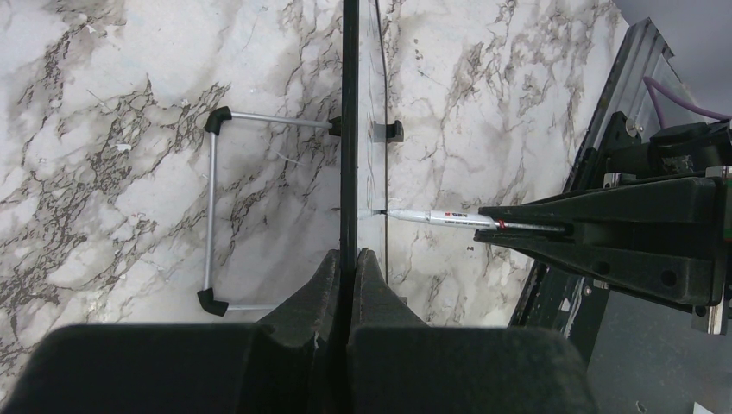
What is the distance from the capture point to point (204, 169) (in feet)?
0.937

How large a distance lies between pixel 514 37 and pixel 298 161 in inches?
13.51

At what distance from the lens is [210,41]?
29.7 cm

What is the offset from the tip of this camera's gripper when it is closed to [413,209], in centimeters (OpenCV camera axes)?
(5.0, -2.1, 22.4)

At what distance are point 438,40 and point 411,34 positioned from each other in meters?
0.036

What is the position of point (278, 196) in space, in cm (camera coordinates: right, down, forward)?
(-7.6, -1.2, 31.0)

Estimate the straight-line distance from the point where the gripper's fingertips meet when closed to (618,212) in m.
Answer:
0.152

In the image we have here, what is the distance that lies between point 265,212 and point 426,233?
16.2 cm

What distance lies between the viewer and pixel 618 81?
1.888 ft

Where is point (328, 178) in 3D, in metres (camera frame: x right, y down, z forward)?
(-0.037, -0.030, 0.333)

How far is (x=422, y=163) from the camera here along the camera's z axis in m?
0.385

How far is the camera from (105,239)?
0.826 ft

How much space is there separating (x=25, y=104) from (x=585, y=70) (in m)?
0.636

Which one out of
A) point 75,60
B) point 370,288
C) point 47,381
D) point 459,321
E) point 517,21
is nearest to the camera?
point 47,381

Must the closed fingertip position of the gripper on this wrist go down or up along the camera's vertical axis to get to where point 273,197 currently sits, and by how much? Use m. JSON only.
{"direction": "up", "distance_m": 0.030}

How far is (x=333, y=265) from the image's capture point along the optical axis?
0.121 meters

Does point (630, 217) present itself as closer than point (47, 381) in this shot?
No

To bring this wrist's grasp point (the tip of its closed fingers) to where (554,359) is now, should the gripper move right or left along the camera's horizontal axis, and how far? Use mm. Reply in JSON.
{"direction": "right", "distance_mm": 23}

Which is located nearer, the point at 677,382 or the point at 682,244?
the point at 682,244

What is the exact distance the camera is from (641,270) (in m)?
0.189

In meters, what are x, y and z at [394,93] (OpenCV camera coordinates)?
(0.025, -0.118, 0.375)

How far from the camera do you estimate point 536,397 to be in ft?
0.099

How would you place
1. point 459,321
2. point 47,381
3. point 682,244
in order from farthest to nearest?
point 459,321 > point 682,244 > point 47,381

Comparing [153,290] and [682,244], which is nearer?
[682,244]

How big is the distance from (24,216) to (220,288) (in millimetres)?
128

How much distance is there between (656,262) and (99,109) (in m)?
0.353

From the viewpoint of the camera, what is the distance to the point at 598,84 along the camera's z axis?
55.7 cm
